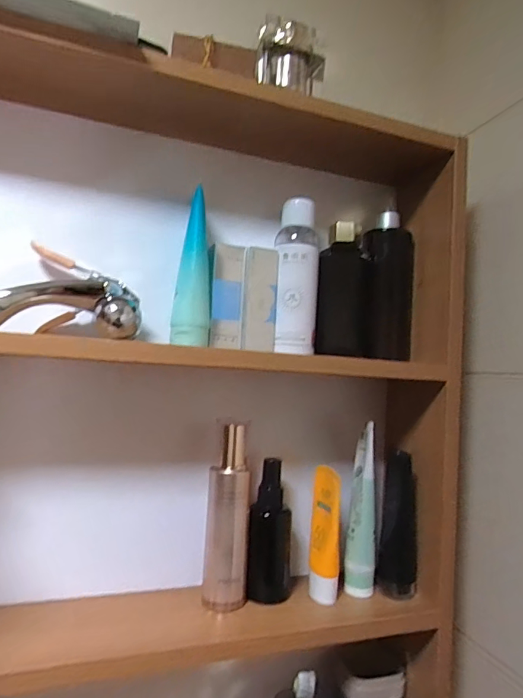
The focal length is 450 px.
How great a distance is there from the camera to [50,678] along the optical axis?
1.133 feet

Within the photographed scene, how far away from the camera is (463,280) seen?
0.472 m

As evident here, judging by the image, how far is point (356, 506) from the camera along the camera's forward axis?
476 millimetres

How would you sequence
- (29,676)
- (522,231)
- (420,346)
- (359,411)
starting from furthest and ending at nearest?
(359,411), (420,346), (522,231), (29,676)

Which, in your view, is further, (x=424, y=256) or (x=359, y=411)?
(x=359, y=411)

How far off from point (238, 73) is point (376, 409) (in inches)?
15.54

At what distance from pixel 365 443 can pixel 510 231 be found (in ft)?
0.901

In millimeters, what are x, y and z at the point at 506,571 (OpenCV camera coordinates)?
(288, 261, 531)

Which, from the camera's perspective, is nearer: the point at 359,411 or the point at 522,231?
the point at 522,231

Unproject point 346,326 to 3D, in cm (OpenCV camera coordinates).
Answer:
(9.4, -2.5, 49.7)

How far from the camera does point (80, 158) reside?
1.667 ft

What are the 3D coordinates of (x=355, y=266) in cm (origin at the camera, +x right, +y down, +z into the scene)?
(10.4, -9.1, 49.9)

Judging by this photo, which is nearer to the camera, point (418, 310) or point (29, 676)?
point (29, 676)

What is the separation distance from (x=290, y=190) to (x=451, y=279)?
0.196 m

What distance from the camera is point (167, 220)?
1.668 feet

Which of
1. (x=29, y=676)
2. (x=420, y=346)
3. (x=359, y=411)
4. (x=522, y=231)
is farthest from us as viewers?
(x=359, y=411)

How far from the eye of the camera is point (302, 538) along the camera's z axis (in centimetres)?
50.5

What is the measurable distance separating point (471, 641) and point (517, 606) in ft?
0.232

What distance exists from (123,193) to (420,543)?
504mm

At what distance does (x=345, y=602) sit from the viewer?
18.15 inches

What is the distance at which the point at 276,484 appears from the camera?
1.512 feet

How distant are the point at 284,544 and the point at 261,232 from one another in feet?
1.089

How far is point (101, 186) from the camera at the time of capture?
51.6 cm
